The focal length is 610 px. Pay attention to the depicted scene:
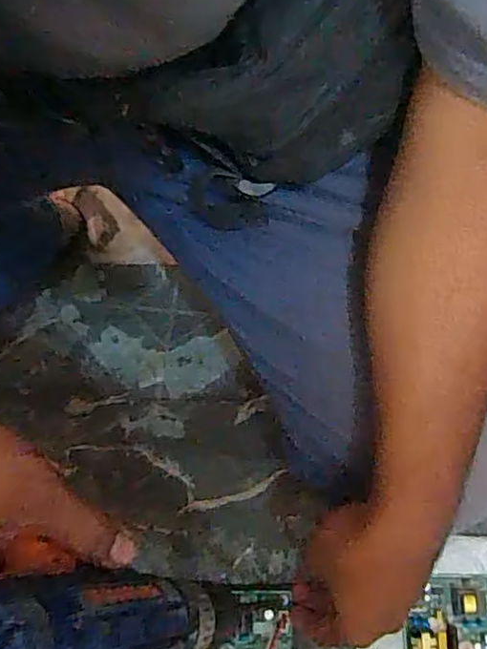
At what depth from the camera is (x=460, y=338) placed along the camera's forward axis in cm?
30.8

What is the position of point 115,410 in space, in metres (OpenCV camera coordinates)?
(-0.126, 0.087, 0.622)

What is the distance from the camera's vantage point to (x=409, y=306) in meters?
0.32

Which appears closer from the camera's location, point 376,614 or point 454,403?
point 454,403

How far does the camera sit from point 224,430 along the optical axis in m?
0.59

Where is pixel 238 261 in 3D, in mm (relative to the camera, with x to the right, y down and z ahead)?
(-3, -42, 408)

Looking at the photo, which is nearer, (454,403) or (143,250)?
(454,403)

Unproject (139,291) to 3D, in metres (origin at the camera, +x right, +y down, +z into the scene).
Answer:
(-0.117, -0.037, 0.714)

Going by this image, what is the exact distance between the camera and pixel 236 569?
52.4 centimetres

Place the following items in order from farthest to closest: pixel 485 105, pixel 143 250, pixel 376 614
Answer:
pixel 143 250 > pixel 376 614 > pixel 485 105

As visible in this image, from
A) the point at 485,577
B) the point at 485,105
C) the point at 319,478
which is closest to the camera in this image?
the point at 485,105

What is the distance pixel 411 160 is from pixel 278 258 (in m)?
0.12

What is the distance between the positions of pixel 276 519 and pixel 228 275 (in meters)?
0.24

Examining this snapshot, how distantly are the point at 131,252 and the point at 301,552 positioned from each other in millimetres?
400

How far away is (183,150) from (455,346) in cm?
17.7

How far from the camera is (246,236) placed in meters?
0.39

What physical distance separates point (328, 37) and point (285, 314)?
18.0 centimetres

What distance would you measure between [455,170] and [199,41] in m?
0.14

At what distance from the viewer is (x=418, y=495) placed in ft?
1.12

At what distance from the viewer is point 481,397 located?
0.33 meters

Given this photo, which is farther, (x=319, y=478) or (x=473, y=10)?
(x=319, y=478)

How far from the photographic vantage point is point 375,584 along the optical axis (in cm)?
36.8

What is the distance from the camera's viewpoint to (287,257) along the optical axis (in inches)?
15.35
